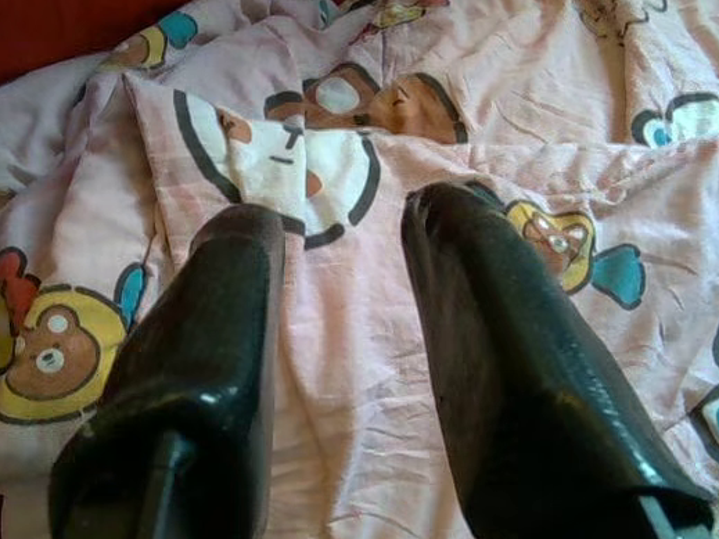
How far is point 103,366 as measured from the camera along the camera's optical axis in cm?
29.7

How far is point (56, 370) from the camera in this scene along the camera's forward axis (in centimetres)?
28.7

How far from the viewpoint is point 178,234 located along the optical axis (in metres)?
0.331

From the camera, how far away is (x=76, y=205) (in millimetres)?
323

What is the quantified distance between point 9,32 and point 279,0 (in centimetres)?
28.8

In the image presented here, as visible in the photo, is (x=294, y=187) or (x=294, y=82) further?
(x=294, y=82)

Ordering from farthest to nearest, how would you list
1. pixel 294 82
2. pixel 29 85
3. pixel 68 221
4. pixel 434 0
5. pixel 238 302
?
pixel 434 0
pixel 294 82
pixel 29 85
pixel 68 221
pixel 238 302

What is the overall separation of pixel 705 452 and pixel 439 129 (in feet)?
0.987

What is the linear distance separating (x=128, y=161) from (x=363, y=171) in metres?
0.160

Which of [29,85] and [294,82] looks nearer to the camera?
[29,85]

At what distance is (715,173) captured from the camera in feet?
1.363

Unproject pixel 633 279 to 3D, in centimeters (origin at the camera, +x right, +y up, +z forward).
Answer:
(18.3, -0.7, 38.0)

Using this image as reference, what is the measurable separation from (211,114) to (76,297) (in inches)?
5.78

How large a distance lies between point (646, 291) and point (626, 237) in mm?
40

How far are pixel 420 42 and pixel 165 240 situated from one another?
34.5cm

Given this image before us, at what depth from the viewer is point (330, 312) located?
1.094 feet

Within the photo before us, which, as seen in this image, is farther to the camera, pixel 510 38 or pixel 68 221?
pixel 510 38

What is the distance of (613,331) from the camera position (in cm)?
36.6

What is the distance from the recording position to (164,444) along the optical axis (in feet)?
0.219

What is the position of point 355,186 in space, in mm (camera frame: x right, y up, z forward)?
(-4, 58, 392)

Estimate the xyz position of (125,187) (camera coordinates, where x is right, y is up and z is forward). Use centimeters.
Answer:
(-14.5, 5.0, 33.6)

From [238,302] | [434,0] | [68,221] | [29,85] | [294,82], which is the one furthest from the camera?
[434,0]

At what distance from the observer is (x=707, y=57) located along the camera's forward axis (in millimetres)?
552
